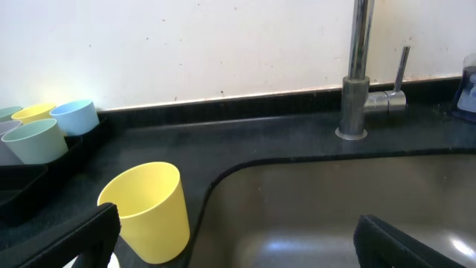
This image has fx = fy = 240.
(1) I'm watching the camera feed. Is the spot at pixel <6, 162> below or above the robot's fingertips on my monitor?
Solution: The spot at pixel <6, 162> appears above the robot's fingertips in the image.
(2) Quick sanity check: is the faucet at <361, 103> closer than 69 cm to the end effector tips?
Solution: Yes.
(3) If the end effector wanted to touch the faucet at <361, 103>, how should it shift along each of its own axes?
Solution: The fingertips will meet the faucet at <361, 103> after a gripper-frame move of 18.4 cm to the right, 5.5 cm down and 28.5 cm forward.
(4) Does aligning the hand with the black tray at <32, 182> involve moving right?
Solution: No.
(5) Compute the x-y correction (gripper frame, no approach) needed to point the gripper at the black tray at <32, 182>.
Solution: To center the black tray at <32, 182> on the tool axis, the gripper moves 29.4 cm to the left and 14.4 cm down.
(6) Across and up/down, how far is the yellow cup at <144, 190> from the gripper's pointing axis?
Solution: It's 10.5 cm to the left and 10.4 cm down in the gripper's frame.
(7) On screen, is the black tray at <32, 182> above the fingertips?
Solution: Yes.
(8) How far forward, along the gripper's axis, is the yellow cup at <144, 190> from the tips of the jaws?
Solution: Something like 13.6 cm.
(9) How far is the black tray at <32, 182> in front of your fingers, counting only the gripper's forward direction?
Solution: That'd be 19.6 cm.
